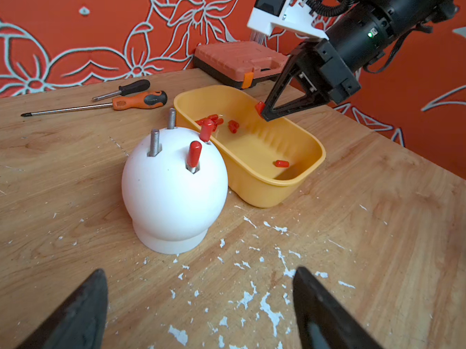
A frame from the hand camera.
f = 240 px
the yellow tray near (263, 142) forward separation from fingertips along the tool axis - 0.350 m
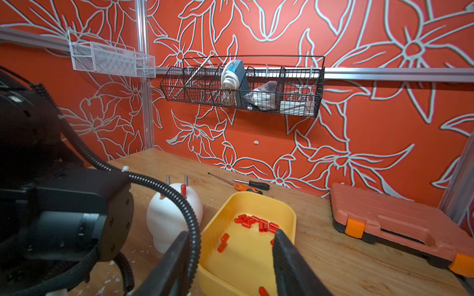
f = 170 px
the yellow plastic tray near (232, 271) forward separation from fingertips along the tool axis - 0.122 m
